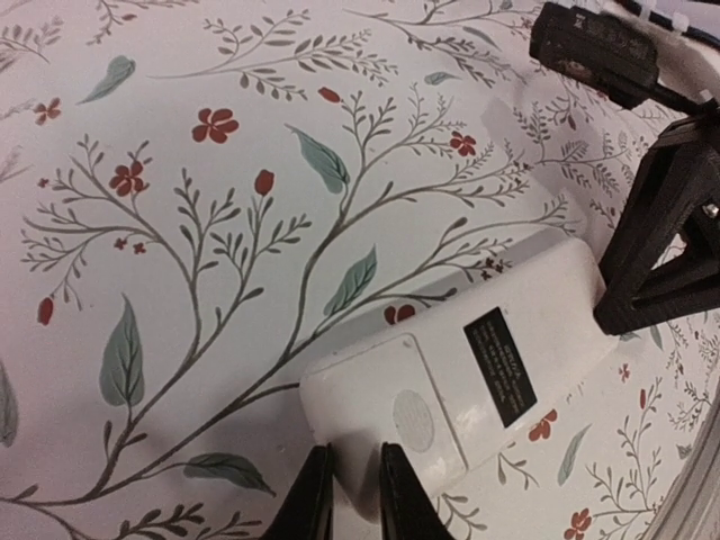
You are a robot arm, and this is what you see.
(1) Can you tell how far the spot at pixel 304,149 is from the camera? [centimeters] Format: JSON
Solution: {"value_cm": 13.3}
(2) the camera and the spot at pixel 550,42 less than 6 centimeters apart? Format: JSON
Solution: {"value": false}
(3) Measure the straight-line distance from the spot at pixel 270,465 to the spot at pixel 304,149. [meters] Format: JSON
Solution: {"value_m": 0.106}
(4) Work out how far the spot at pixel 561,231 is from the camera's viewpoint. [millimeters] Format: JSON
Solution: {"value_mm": 169}
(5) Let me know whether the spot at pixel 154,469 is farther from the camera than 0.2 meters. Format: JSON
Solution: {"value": false}
